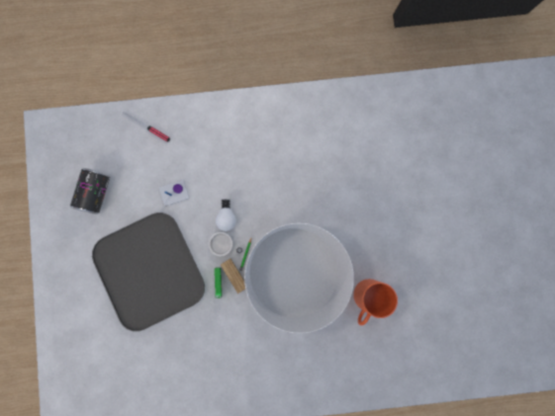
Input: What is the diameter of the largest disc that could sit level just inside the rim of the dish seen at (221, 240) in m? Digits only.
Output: 0.055
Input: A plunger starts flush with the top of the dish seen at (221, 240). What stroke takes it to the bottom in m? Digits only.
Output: 0.016
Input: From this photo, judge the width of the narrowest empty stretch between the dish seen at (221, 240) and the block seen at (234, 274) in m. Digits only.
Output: 0.014
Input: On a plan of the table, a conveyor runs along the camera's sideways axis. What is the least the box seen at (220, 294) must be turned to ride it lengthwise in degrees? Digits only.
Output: 87
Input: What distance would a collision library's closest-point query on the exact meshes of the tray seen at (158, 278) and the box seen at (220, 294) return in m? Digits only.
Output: 0.030
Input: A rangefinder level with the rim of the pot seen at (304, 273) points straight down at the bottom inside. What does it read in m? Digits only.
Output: 0.153
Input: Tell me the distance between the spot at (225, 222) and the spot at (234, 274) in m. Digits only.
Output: 0.139
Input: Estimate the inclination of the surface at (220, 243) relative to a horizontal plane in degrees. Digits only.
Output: 0
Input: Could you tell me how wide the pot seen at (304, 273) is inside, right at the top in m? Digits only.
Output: 0.247
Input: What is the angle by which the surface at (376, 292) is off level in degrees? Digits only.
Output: 0
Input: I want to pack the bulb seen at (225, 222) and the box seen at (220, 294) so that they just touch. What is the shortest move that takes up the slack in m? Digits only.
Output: 0.098
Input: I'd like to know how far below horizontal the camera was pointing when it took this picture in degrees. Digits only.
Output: 84
